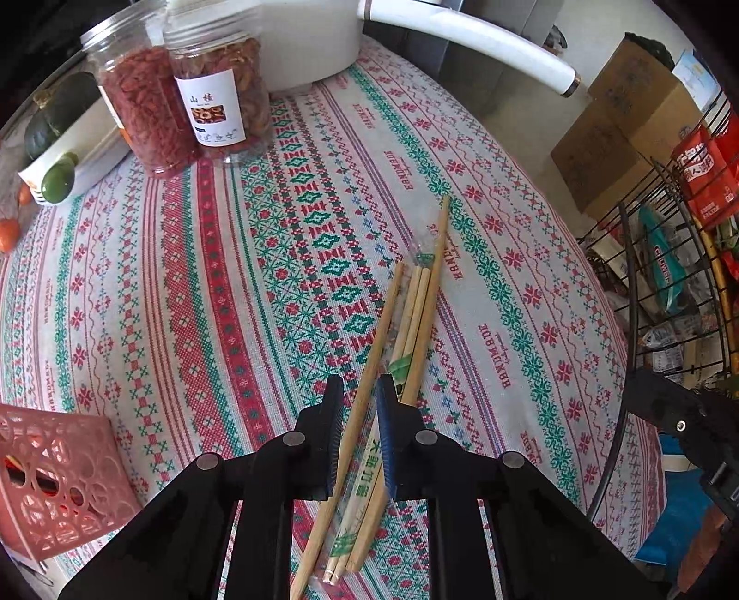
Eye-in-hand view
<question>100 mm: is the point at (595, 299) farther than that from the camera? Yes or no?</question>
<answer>Yes.</answer>
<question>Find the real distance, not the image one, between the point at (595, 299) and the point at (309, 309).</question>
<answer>Just about 21.8 cm.</answer>
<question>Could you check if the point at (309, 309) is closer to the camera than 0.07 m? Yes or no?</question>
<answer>No.</answer>
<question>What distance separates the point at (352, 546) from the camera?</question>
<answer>About 11.0 cm.</answer>
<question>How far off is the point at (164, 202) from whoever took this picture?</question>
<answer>Close to 16.1 cm.</answer>
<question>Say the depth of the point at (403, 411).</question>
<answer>It's roughly 9.1 cm from the lens.</answer>
